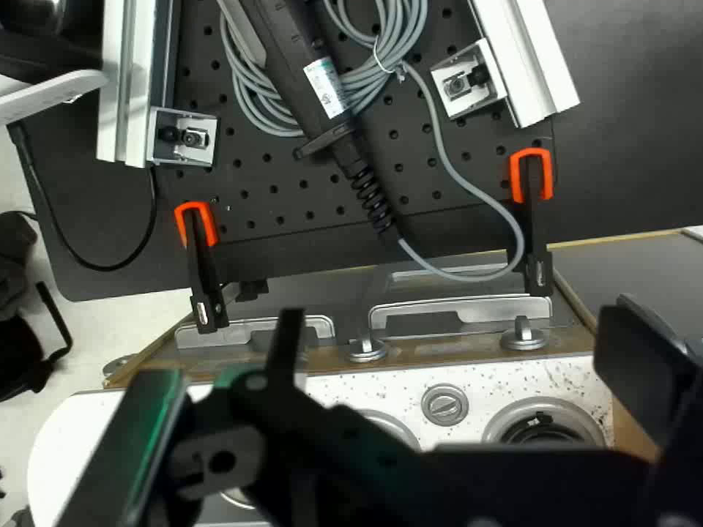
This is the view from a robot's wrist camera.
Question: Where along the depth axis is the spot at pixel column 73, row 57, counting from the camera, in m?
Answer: 0.379 metres

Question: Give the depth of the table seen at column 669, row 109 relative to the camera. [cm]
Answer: 37.4 centimetres

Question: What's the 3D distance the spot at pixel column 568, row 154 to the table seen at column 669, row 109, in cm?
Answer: 7.2 centimetres

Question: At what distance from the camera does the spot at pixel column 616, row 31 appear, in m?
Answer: 0.367 metres

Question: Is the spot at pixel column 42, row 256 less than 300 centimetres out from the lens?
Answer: yes

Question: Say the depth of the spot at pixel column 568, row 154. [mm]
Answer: 393 millimetres

